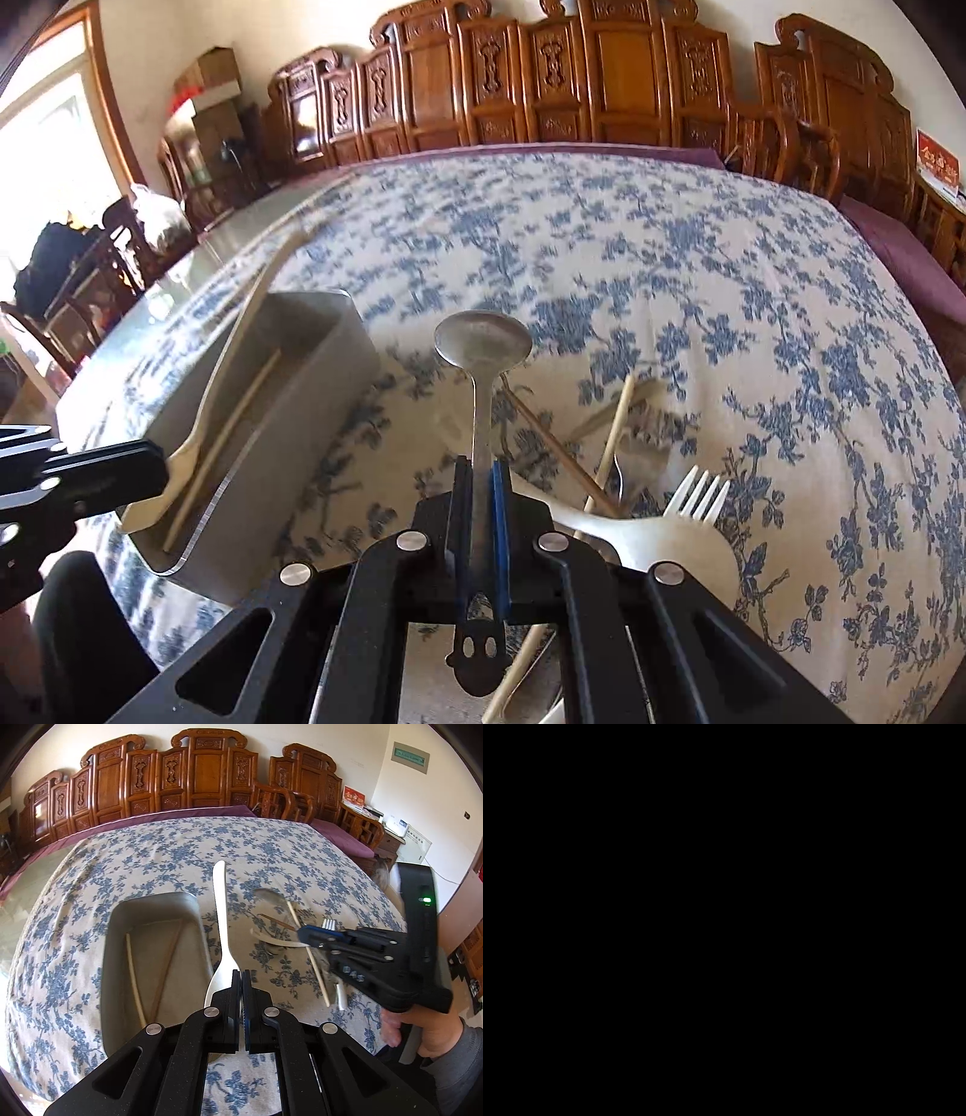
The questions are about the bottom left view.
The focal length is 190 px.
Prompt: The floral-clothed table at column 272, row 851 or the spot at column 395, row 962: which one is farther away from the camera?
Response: the floral-clothed table at column 272, row 851

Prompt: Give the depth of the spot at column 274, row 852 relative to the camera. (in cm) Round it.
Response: I'd estimate 46 centimetres.

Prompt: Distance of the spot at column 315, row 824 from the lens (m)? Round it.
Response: Approximately 1.04 metres.

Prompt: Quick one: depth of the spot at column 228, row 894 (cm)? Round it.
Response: The depth is 33 centimetres.

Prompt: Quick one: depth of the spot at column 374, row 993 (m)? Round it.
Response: Roughly 0.10 metres from the viewpoint.

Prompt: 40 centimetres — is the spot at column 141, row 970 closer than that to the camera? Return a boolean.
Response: true

